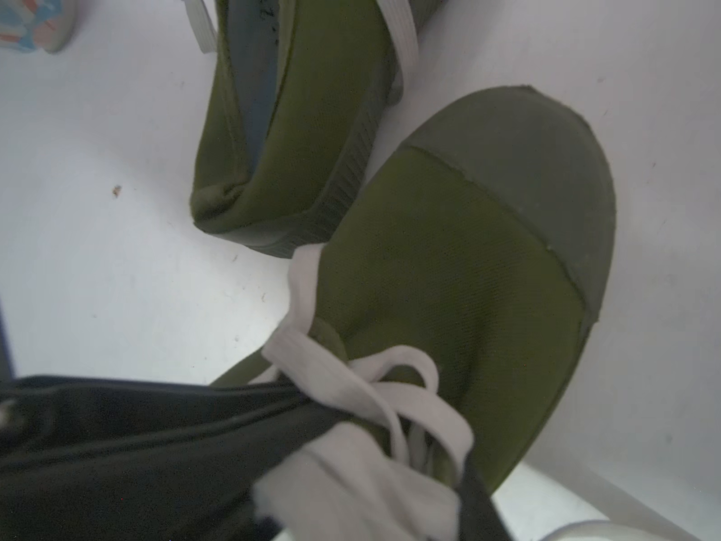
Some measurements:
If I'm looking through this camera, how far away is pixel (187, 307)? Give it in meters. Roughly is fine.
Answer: 0.21 m from the camera.
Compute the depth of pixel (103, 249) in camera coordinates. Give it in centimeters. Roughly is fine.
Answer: 25 cm from the camera.
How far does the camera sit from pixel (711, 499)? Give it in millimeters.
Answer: Somewhere near 96 mm.
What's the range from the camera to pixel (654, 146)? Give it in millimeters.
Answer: The depth is 118 mm.
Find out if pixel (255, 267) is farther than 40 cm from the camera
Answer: no
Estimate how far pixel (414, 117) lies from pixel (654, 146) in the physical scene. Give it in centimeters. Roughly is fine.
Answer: Approximately 11 cm.
